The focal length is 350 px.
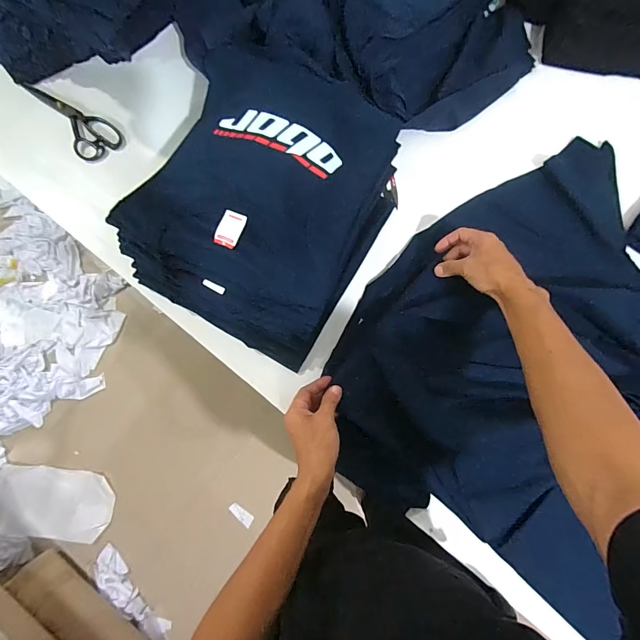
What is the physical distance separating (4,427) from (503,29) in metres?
1.962

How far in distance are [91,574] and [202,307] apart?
4.619 feet

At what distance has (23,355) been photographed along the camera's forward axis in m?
1.400

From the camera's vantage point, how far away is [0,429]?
1354 millimetres

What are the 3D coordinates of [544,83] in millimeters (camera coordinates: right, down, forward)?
(427, -450, 674)

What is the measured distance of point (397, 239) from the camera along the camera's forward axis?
61.3 cm

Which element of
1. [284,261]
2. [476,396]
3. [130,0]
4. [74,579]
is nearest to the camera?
[284,261]

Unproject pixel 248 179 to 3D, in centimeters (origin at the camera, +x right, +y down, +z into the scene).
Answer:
(-9.4, -18.6, 46.9)

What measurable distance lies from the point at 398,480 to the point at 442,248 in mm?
378

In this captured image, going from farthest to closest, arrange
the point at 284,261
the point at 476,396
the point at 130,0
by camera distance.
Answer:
the point at 130,0 > the point at 476,396 > the point at 284,261

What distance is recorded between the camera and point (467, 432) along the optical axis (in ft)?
1.852

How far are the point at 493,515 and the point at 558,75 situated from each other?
2.637ft

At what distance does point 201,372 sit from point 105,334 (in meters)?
0.421

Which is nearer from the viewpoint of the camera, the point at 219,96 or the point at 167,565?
the point at 219,96

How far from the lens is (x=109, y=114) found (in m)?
0.637

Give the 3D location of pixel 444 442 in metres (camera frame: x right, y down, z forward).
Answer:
(0.200, 0.196, 0.568)

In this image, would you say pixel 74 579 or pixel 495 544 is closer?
pixel 495 544

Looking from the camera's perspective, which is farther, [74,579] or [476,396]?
[74,579]

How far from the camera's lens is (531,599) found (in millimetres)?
528

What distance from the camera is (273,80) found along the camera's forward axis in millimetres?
522

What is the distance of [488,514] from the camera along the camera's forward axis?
1.765 feet

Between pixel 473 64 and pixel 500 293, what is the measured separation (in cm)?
45.6

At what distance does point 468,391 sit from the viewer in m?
0.569
